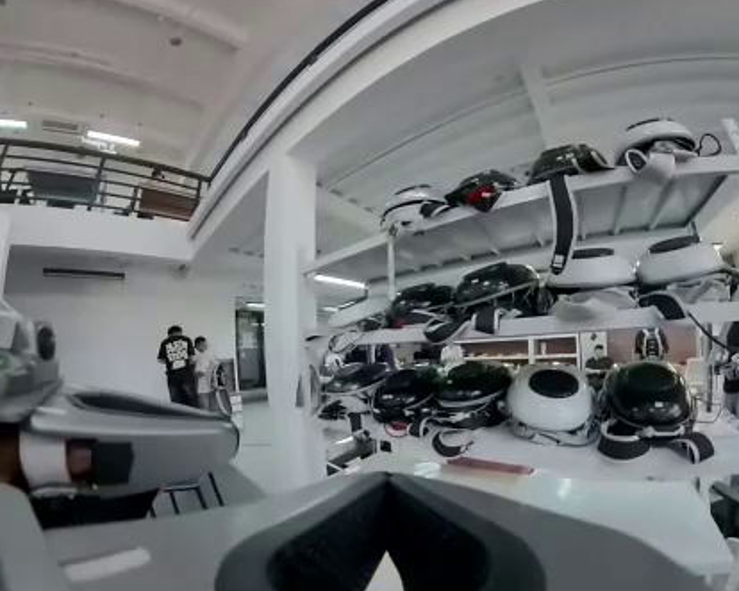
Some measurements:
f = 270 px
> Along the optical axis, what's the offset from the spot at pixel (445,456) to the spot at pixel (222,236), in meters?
~2.12 m.
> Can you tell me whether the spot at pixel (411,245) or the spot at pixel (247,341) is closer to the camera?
The spot at pixel (411,245).
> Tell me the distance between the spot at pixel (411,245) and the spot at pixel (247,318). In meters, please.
~4.38 m.
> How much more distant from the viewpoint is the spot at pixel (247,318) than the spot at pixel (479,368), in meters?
~3.75 m.
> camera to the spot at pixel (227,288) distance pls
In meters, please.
~4.71 m.
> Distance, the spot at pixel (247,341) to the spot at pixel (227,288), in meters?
~1.04 m.
